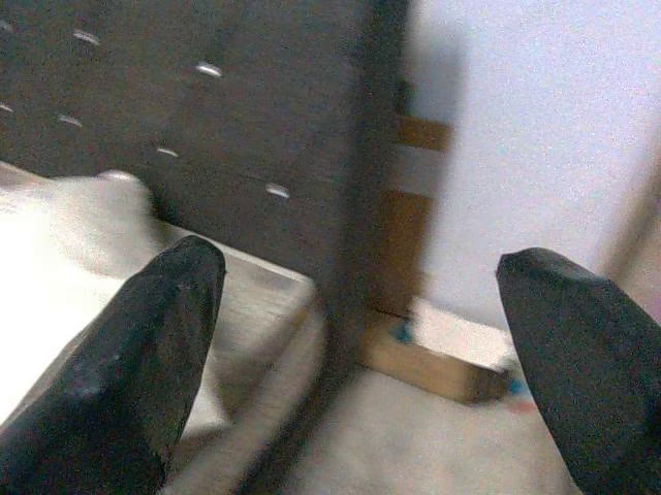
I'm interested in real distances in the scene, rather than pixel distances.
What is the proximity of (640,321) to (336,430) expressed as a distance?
0.888 m

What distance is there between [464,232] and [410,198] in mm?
144

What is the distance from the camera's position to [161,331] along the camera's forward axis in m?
0.065

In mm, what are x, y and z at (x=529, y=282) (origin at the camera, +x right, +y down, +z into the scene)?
(41, 8, 86)

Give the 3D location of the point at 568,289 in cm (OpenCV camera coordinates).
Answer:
(4.3, 0.8, 7.5)

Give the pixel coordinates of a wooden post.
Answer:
[408, 222]

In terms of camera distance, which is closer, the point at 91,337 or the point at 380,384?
the point at 91,337

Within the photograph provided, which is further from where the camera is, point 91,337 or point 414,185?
point 414,185

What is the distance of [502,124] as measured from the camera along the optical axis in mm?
823

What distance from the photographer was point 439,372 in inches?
37.39

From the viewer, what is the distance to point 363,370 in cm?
98.3

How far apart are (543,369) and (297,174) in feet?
1.970

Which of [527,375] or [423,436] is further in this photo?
[423,436]

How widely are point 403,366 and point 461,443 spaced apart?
0.200 metres

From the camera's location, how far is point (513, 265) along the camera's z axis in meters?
0.093

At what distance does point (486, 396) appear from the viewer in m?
0.939

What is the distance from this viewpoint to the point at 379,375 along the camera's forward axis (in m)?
0.982

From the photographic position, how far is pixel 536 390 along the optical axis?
8.6 centimetres
